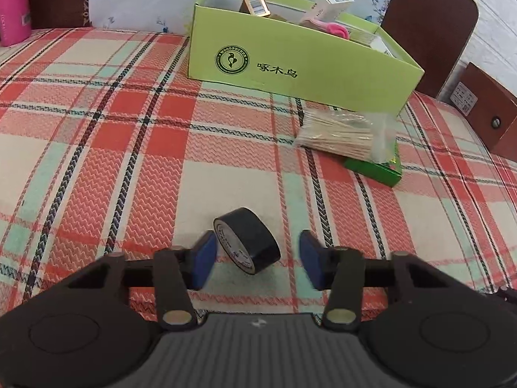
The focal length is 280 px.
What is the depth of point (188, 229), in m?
0.182
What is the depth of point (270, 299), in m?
0.161
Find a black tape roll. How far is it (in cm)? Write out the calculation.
Location: (246, 240)
Edge pixels: (229, 212), (264, 268)
Size in pixels = sqrt((264 - 229)^2 + (268 - 212)^2) = 66 px
Physical size: about 3.7 cm
Distance = focal length * physical size / size in pixels = 280 * 3.7 / 66 = 15.7 cm
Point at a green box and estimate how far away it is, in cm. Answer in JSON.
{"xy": [238, 49], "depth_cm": 27.2}
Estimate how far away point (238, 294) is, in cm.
15.9
